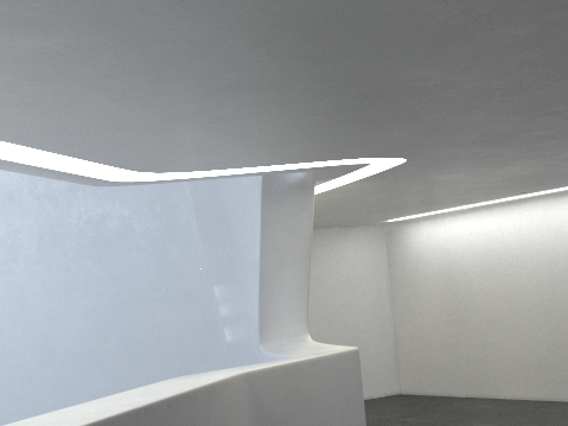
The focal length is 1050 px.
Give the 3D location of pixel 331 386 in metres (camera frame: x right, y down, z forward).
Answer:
(0.56, 2.06, 12.42)

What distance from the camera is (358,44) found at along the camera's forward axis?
6232 millimetres

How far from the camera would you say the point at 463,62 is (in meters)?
7.10

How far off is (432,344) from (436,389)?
0.98 m

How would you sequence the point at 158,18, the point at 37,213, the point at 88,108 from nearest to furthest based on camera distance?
the point at 158,18 < the point at 88,108 < the point at 37,213

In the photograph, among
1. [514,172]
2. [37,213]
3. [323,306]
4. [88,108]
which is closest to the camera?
[88,108]

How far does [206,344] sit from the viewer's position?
17166 millimetres

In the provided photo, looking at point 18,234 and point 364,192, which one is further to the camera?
point 18,234

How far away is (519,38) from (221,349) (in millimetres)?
11198

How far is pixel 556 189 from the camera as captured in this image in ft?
59.1

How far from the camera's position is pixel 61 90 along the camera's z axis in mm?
6519

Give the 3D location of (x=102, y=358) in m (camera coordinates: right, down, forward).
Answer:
(-3.14, 2.54, 18.47)

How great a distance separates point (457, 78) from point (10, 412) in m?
14.4

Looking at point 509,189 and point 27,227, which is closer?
point 509,189

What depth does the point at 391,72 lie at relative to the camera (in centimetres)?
717

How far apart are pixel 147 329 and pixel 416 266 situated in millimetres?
7116

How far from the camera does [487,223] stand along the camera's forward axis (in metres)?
20.7

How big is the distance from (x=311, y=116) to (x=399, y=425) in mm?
10781

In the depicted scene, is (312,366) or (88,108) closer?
(88,108)

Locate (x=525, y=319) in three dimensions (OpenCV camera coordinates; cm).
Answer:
(464, 204, 1982)

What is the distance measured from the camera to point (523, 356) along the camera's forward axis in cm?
1991

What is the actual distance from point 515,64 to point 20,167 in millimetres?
4306

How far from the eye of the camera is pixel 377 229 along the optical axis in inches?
930
